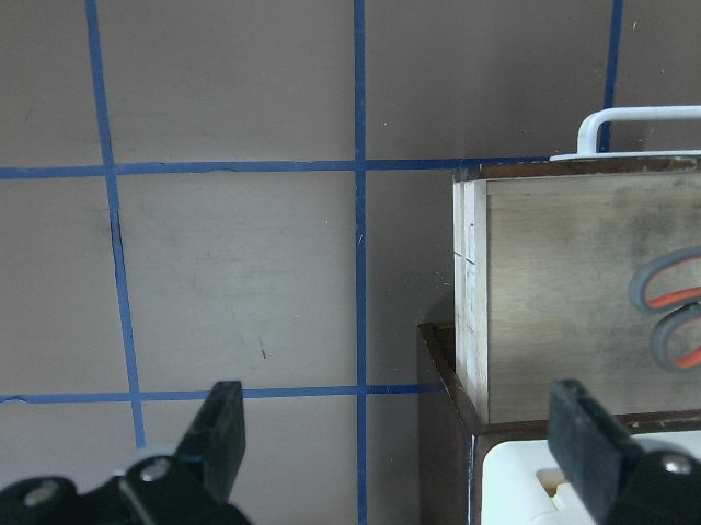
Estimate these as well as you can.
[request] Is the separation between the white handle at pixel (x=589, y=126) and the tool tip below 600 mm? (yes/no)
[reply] yes
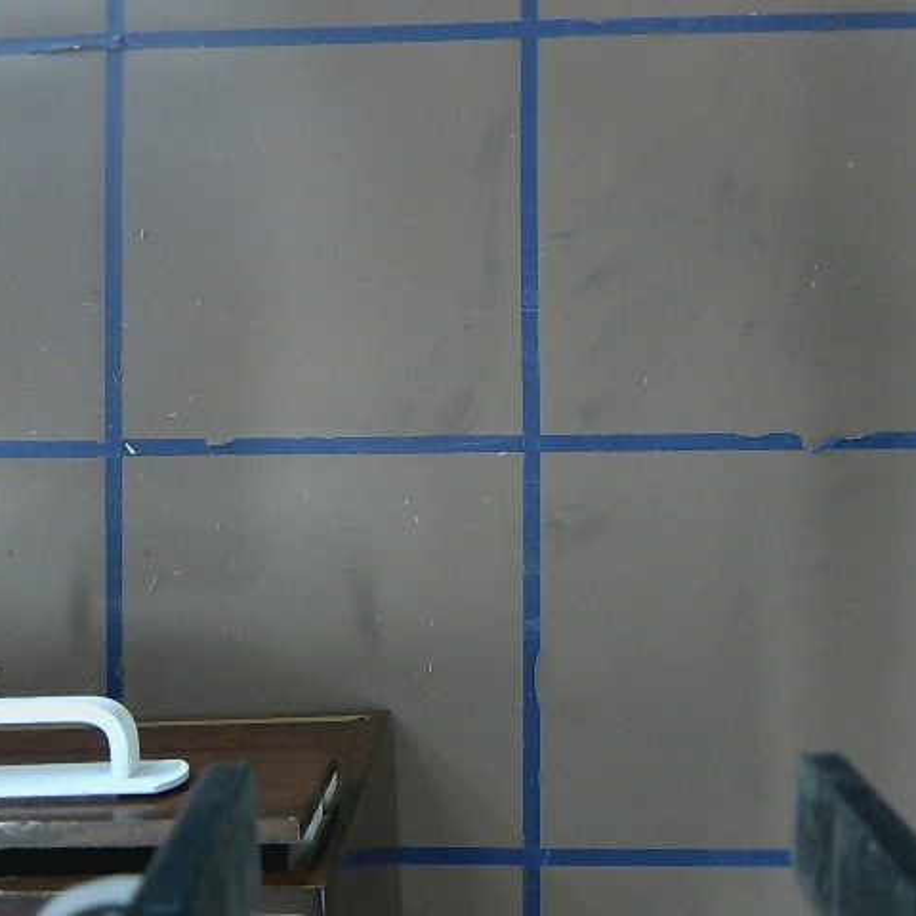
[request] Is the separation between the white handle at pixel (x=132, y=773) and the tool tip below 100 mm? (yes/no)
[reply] no
